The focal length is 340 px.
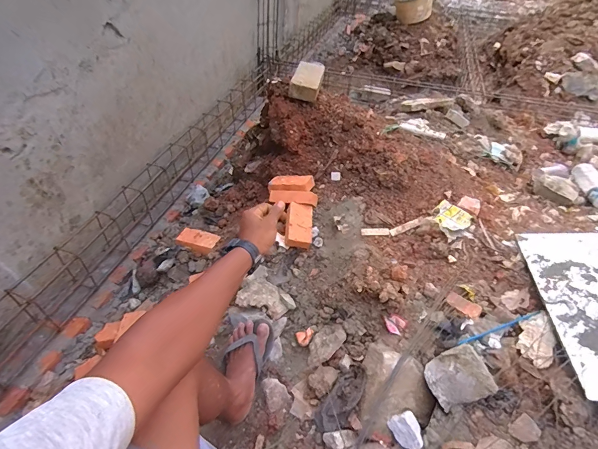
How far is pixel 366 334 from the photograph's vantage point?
93.0cm

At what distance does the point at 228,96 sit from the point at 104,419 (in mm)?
2213

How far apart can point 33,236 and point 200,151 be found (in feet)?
3.24

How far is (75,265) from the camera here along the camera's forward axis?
1.26m

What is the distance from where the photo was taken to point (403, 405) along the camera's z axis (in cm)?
82.9

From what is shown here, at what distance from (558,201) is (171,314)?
4.756ft

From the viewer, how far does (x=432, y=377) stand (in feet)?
2.63

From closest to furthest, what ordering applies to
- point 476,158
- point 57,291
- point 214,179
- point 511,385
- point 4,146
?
point 511,385 → point 4,146 → point 57,291 → point 476,158 → point 214,179

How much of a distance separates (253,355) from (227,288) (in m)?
0.41

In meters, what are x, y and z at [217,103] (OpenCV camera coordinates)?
(-0.509, -0.751, 2.109)

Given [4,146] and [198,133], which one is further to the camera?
[198,133]

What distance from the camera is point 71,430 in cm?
28.4

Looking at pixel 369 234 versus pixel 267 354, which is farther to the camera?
pixel 369 234

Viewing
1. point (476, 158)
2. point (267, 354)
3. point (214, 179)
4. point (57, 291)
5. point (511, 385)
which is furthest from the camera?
point (214, 179)

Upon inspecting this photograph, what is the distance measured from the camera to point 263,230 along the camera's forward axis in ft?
2.09

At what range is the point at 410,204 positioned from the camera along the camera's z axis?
44.86 inches

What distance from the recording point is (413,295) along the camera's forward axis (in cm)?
94.8

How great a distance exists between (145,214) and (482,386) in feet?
4.75

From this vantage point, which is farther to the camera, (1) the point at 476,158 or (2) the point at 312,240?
(1) the point at 476,158

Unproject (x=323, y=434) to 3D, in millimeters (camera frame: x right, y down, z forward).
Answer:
(58, 494, 797)

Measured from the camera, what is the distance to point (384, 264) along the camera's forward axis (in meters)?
0.98

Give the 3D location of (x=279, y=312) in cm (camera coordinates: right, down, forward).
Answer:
(-5.6, 25.8, 99.5)

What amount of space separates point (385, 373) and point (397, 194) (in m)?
0.59
